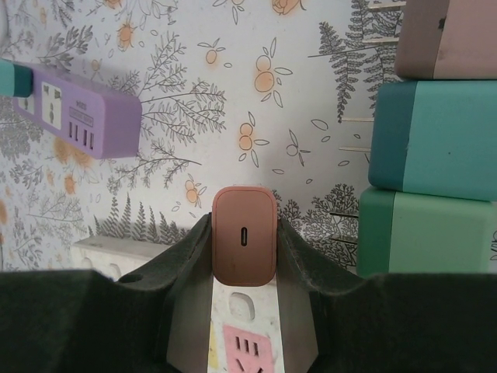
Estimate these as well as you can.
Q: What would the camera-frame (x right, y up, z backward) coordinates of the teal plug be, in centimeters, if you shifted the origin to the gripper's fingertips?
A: [-19.4, 10.6, -10.4]
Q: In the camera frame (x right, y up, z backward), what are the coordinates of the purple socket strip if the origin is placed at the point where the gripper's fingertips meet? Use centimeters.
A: [-11.4, 7.0, -7.2]
